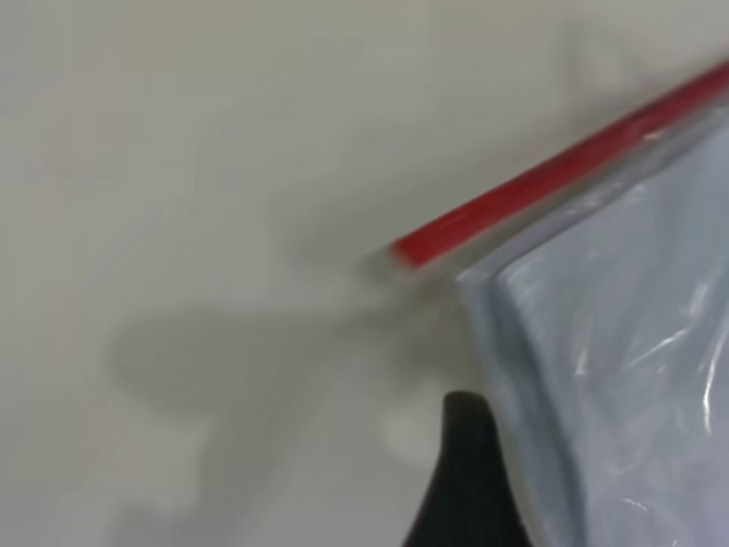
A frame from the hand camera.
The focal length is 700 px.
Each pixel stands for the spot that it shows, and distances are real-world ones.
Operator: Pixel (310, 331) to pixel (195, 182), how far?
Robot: 60 millimetres.
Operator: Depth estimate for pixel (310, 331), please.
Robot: 224 millimetres.
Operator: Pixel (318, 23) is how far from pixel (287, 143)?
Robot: 43 millimetres.
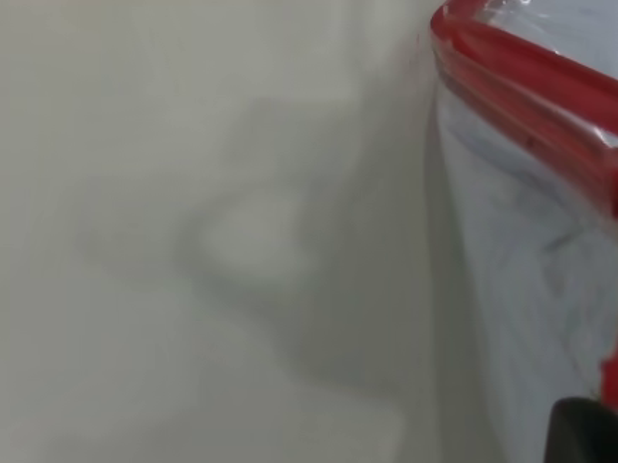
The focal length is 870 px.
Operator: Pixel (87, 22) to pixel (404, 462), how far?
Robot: 173 millimetres.
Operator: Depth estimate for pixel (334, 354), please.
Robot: 233 millimetres.
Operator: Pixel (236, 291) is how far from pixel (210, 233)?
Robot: 20 millimetres.
